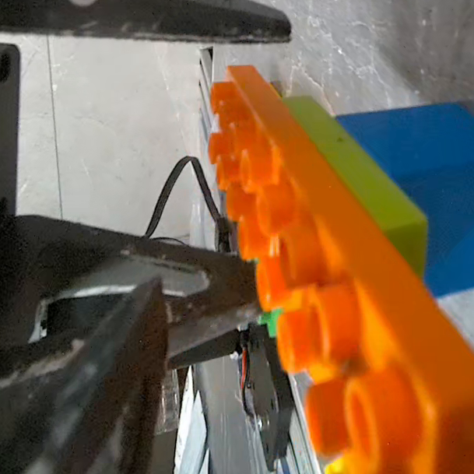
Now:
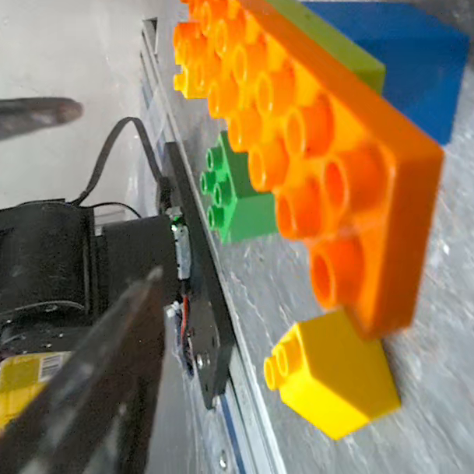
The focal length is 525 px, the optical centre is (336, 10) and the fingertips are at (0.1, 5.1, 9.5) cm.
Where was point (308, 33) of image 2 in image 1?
[339, 168]
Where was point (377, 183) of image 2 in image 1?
[411, 431]
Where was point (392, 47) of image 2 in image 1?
[437, 180]
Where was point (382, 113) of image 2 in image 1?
[418, 313]
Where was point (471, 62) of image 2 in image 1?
out of view
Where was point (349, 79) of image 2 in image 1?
[380, 246]
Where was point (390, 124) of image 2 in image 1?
[427, 338]
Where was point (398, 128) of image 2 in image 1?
[438, 345]
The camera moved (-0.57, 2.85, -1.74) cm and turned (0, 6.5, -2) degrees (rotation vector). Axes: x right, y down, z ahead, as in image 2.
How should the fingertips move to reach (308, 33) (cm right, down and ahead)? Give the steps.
Match in image 1: (339, 168)
Lens distortion: small
With the camera's turn undone = (339, 168) rotated by (0, -6.5, 2) degrees = (274, 168)
Shift in y = 168 - 33 = 135 px
Pixels from centre = 168 - 10 = 158 px
Depth = (focal length * move down - pixels from centre * move ahead) / shift = (525 * 2.85 - 158 * (-1.74)) / 135 = (1496.25 - (-274.92)) / 135 = 1771.17 / 135 = 13.1 cm
Right of the camera = (x - centre x) * depth / focal length = (308 - 336) * 13.1 / 525 = -0.7 cm
Down from the camera = (y - centre y) * depth / focal length = (33 - 10) * 13.1 / 525 = 0.6 cm
Offset = (right, down, depth) - fingertips = (-0.7, 0.6, 13.1) - (0.1, 5.1, 9.5) = (-0.8, -4.5, 3.6) cm
Between the fingers? no
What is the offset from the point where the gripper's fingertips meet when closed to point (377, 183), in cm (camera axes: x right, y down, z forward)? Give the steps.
Match in image 1: (411, 431)
Lens distortion: small
With the camera's turn undone = (411, 431) rotated by (0, -6.5, 2) degrees = (336, 429)
Shift in y = 429 - 183 = 246 px
Pixels from centre = 429 - 10 = 419 px
Depth = (focal length * move down - pixels from centre * move ahead) / shift = (525 * 2.85 - 419 * (-1.74)) / 246 = (1496.25 - (-729.06)) / 246 = 2225.31 / 246 = 9.0 cm
Right of the camera: about 0.7 cm
Down from the camera: about 2.8 cm
Offset = (right, down, depth) - fingertips = (0.7, 2.8, 9.0) - (0.1, 5.1, 9.5) = (0.6, -2.3, -0.5) cm
Between the fingers? no
